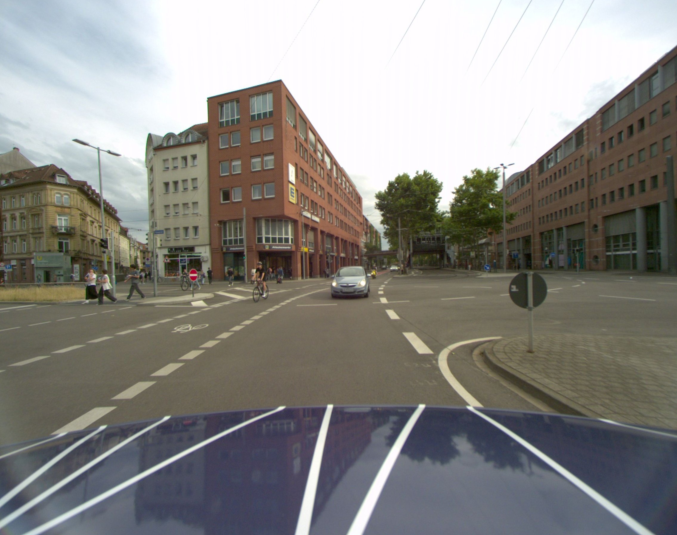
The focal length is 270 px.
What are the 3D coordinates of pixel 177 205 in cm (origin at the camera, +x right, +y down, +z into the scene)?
(-2046, -780, 3368)

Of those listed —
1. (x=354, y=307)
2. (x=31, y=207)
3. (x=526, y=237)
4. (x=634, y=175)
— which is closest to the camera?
(x=354, y=307)

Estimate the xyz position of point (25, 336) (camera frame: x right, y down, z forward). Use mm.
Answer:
(-8767, 1938, 7289)

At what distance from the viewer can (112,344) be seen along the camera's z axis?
6216mm

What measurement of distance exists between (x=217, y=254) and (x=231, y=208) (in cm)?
579

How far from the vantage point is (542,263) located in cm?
5077

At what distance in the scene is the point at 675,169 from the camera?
2539cm

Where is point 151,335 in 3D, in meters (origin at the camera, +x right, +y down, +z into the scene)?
(-4.91, 1.79, 6.92)

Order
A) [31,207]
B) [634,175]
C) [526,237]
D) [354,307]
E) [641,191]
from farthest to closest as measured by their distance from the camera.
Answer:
1. [526,237]
2. [31,207]
3. [641,191]
4. [634,175]
5. [354,307]

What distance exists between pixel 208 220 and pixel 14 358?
29.4m

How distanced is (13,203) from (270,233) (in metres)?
45.4

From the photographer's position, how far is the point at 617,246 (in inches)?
1297

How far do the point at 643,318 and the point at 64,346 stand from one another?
15.1 m

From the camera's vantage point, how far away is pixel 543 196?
49008mm

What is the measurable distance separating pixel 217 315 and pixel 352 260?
5934 cm

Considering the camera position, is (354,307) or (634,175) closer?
(354,307)

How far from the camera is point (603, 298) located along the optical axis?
36.5 feet

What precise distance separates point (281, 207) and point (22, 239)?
4497 cm

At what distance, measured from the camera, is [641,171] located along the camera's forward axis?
2878 centimetres

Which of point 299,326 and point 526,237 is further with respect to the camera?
point 526,237

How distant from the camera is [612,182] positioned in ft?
108

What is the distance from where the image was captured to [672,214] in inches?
945

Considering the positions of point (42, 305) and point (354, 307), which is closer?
point (354, 307)
